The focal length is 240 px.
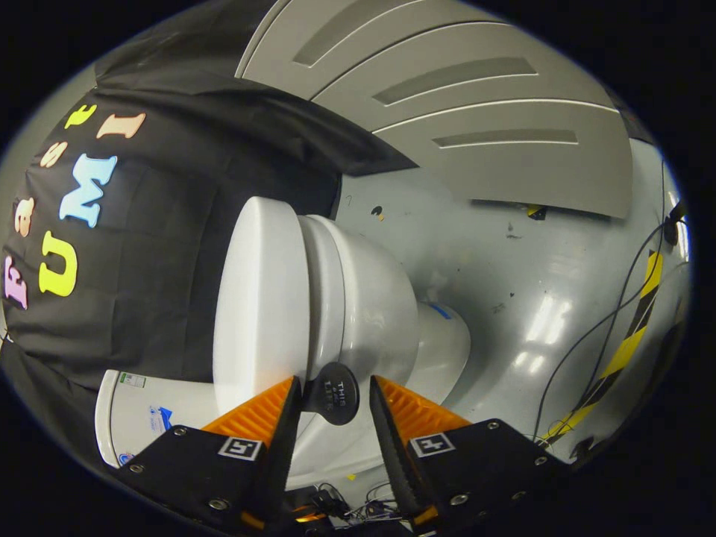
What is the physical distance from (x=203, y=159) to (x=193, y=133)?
19.1 cm

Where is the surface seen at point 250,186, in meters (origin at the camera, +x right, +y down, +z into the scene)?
(-0.468, -0.426, 0.954)

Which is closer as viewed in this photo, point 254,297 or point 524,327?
point 254,297

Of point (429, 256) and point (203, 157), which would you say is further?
point (203, 157)

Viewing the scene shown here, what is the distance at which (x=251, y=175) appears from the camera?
947mm

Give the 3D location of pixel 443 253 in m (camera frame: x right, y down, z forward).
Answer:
(0.218, -0.046, 0.598)

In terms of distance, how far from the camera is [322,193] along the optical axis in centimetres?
111.9

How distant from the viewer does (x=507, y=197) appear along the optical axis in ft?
1.301

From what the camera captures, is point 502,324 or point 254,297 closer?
point 254,297

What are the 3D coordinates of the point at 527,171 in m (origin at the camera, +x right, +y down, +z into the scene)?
(0.258, -0.168, 0.273)

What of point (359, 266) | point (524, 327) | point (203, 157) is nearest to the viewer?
point (359, 266)

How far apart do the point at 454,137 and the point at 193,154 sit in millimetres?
1071

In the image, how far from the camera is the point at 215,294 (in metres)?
0.948

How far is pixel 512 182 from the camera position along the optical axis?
0.332 meters

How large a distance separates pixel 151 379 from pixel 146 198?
0.888 metres

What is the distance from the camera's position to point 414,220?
691 millimetres

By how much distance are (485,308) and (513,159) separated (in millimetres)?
359

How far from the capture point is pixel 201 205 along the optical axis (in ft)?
2.833

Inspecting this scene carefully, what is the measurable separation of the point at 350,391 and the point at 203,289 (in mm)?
1050

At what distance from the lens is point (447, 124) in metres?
0.246

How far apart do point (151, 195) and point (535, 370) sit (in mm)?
1445

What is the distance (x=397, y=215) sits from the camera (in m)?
0.743

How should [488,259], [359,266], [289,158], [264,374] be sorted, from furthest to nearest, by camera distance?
[289,158] > [488,259] > [359,266] > [264,374]
